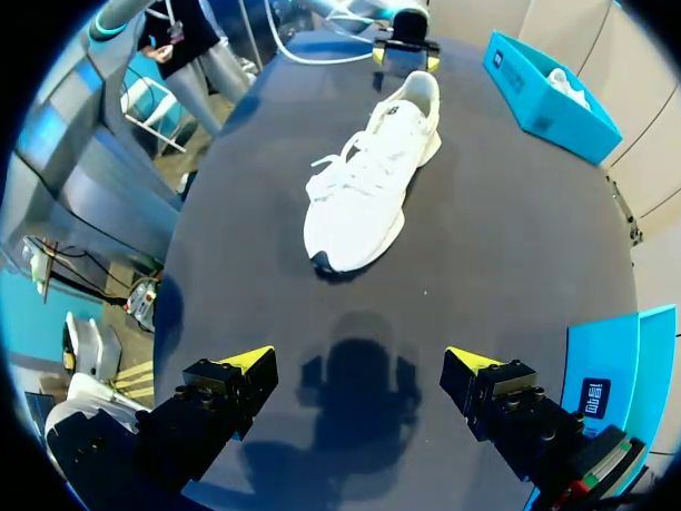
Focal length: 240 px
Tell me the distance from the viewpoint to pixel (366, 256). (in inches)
Pixel (366, 256) sits about 9.3 inches away.

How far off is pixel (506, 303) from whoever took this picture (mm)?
Its depth is about 241 millimetres.

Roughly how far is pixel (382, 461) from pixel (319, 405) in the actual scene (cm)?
Around 10.8 centimetres, point to point.

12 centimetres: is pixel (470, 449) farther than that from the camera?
yes

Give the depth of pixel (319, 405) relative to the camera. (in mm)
Depth: 230 millimetres.

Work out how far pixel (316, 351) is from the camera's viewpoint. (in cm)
25.2 centimetres, roughly.

